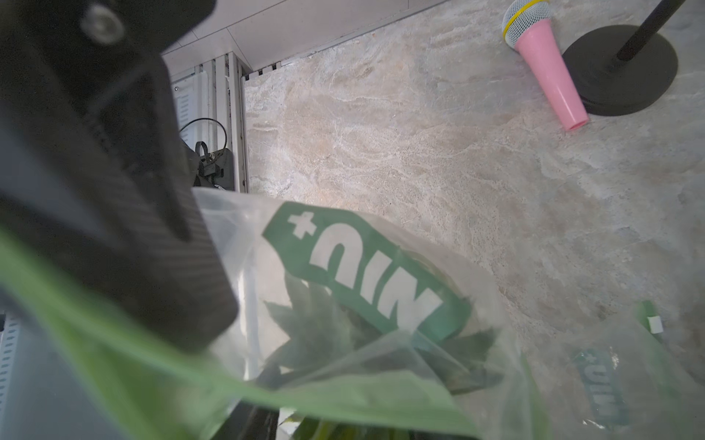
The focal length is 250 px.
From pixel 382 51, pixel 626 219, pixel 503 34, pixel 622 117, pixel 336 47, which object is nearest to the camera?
pixel 626 219

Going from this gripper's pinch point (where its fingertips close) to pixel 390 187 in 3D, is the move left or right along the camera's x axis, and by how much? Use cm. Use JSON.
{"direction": "right", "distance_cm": 6.9}

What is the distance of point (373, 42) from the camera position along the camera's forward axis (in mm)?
426

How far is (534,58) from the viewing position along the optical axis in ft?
1.037

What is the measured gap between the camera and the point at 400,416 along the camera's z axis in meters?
0.069

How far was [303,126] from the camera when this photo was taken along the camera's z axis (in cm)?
41.9

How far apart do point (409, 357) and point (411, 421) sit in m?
0.027

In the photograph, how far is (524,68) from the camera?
347mm

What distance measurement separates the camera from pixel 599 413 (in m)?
0.242

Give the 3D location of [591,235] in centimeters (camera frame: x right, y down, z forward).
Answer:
(28.3, 0.2, 28.0)

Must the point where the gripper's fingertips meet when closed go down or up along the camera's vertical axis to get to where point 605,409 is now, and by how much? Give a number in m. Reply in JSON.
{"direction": "down", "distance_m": 0.109}

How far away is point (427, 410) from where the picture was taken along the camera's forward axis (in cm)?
6.9

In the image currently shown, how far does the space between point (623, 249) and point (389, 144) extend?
11.51 inches

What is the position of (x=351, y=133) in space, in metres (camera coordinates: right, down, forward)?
(0.016, -0.148, 0.392)

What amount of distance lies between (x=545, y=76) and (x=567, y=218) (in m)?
0.170

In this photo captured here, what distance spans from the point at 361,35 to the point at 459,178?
0.305m

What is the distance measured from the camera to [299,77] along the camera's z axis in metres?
0.449

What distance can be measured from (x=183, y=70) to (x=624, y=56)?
72.3cm

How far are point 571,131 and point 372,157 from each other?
0.253 meters

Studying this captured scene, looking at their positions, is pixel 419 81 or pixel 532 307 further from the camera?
pixel 419 81

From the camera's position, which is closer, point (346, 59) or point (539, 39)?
point (539, 39)

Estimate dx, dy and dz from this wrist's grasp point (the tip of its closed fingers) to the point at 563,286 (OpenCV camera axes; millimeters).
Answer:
(246, 5, 179)

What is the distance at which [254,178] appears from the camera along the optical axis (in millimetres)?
418

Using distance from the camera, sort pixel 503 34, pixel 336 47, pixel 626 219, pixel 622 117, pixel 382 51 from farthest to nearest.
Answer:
pixel 336 47, pixel 382 51, pixel 503 34, pixel 622 117, pixel 626 219

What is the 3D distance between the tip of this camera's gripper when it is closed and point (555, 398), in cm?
28.9

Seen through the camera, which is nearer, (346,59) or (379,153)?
(379,153)

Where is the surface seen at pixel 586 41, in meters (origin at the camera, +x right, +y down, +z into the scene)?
(0.316, -0.231, 0.319)
